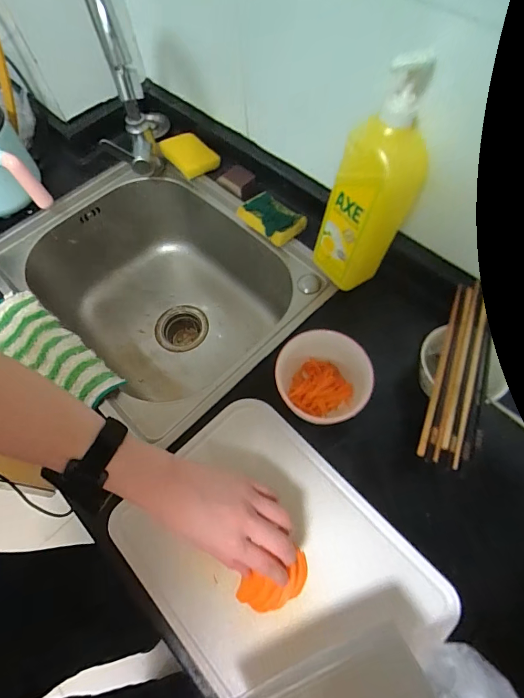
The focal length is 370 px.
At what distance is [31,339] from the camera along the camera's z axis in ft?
1.796

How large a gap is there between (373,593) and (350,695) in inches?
4.51

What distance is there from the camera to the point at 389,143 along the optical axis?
0.398 metres

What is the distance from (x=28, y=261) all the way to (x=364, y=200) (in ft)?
1.948

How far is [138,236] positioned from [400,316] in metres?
0.564

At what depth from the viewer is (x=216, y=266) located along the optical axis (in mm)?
834

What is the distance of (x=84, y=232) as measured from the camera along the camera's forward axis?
0.724 meters

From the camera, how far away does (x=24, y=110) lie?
2.409 ft

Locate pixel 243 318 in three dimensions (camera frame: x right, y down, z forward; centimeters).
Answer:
(-3.9, -6.3, 77.5)

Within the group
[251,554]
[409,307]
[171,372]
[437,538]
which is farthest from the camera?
[171,372]

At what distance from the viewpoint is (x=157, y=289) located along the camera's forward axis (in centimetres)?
83.9

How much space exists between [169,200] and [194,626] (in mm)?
707

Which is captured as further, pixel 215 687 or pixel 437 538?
pixel 437 538

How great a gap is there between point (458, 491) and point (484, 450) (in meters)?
0.057

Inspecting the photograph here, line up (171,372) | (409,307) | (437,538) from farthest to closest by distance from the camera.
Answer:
(171,372) > (409,307) > (437,538)

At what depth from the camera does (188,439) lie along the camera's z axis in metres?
0.479

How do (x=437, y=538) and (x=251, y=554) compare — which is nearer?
(x=251, y=554)

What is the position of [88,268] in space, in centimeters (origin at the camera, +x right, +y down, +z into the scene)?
(-35.2, -16.4, 75.8)

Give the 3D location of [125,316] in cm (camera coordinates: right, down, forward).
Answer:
(-29.6, -7.1, 80.8)

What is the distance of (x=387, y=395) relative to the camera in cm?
49.7

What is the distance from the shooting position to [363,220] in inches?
18.11

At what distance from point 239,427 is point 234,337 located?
1.009 feet

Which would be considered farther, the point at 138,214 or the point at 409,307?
the point at 138,214
